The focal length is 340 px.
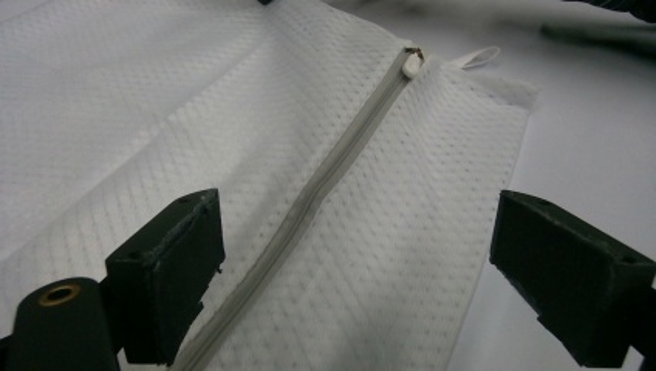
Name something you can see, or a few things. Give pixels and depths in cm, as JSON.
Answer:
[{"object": "zipper", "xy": [333, 178], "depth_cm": 17.4}]

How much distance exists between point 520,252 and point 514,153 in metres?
0.132

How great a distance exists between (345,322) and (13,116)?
239 millimetres

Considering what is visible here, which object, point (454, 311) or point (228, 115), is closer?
point (454, 311)

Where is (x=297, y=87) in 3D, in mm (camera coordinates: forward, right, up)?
(214, -19, 63)

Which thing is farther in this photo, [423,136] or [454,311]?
[423,136]

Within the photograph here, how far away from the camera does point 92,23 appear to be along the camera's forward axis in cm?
27.0

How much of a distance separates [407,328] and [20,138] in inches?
9.48

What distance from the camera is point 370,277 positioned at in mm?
151

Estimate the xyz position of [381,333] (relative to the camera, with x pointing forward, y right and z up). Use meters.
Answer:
(0.137, 0.022, -0.060)

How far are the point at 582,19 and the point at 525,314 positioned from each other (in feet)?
0.903

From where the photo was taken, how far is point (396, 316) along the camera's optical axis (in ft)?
0.463

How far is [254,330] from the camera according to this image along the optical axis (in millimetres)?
137

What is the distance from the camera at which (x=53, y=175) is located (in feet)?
0.599

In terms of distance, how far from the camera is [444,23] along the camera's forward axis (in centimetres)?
27.7

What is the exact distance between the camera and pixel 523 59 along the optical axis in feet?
0.819

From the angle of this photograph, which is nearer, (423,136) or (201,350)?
(201,350)

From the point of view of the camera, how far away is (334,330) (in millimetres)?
138
